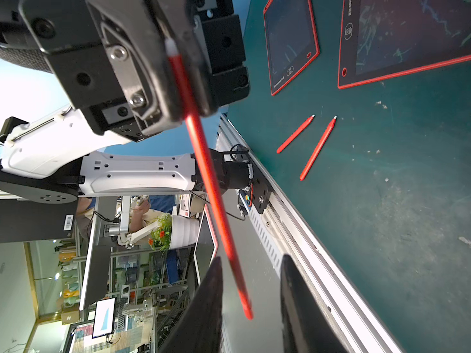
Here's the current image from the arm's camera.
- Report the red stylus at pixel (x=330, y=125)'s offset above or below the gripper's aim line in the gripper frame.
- down 2.1 cm
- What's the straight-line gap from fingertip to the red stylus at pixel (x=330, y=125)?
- about 26.5 cm
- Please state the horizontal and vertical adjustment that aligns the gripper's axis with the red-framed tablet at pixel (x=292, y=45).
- right 8.0 cm, up 7.2 cm
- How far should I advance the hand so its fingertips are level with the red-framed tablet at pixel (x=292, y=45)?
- about 39.2 cm
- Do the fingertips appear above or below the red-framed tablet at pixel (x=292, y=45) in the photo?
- below
